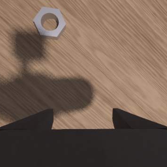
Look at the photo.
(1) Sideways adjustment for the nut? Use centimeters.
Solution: left 5.2 centimetres
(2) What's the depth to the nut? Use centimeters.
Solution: 19.0 centimetres
